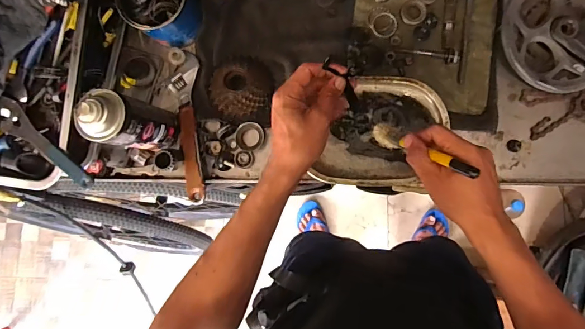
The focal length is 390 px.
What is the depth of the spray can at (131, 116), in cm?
52.2
